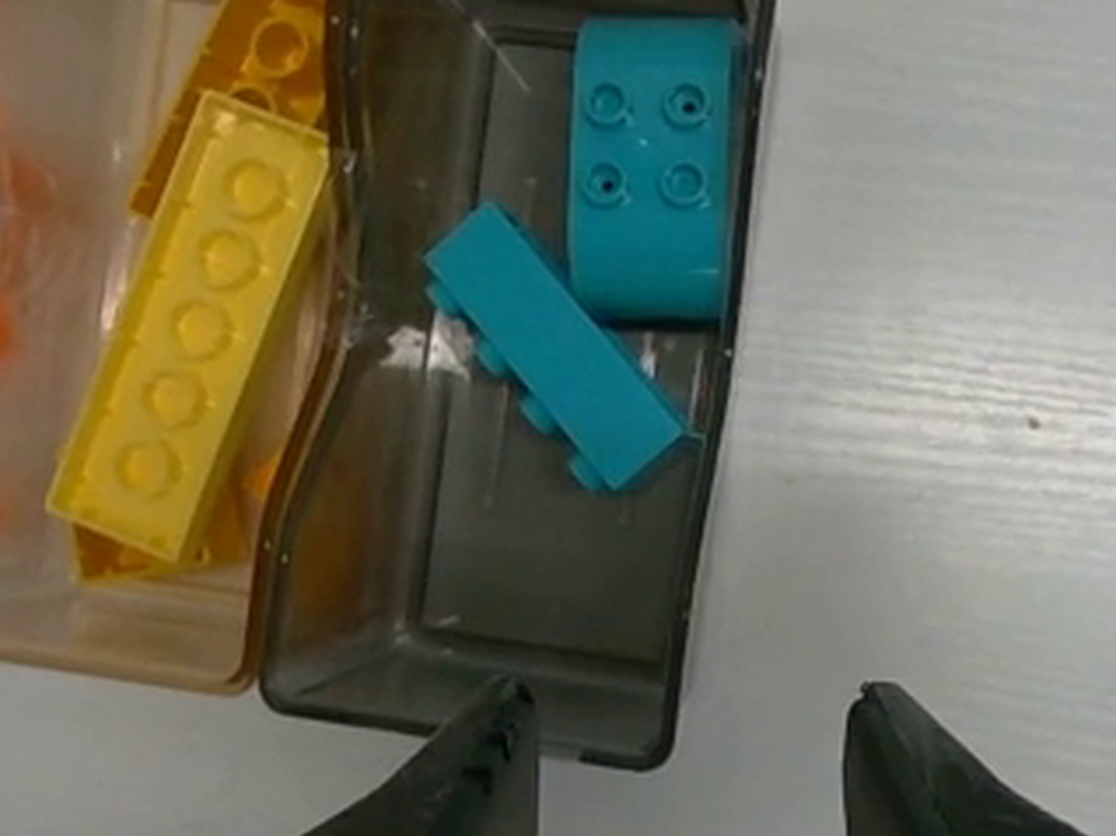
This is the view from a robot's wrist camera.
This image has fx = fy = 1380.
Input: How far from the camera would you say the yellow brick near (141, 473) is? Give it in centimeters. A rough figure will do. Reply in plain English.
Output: Looking through the camera, the yellow brick near (141, 473) is about 29 centimeters away.
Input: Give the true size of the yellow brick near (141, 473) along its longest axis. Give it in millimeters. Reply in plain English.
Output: The true length of the yellow brick near (141, 473), not its pixel size, is 95 millimeters.
